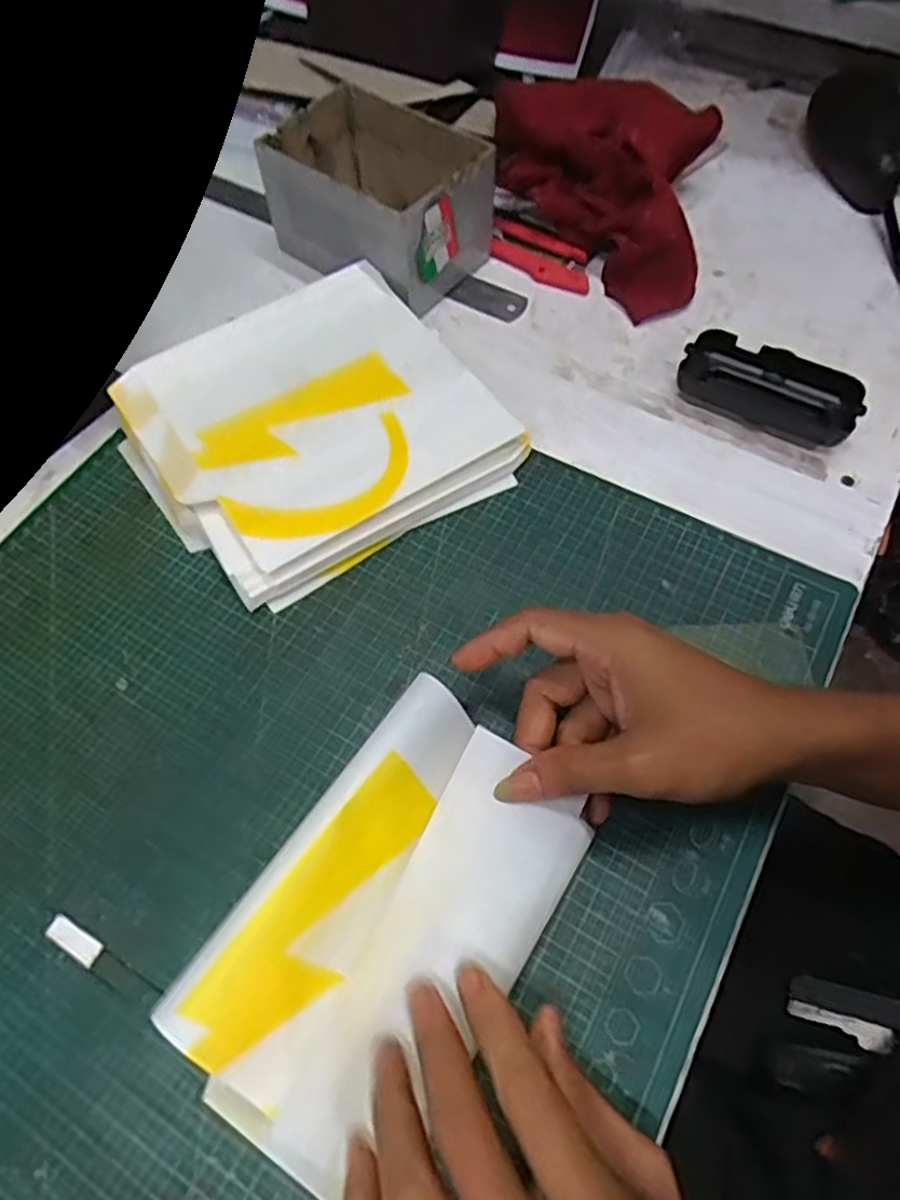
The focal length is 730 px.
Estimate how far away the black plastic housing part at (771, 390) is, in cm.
47.0
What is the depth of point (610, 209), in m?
0.516
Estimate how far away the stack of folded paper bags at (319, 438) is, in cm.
45.8
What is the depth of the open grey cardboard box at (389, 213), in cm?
53.6
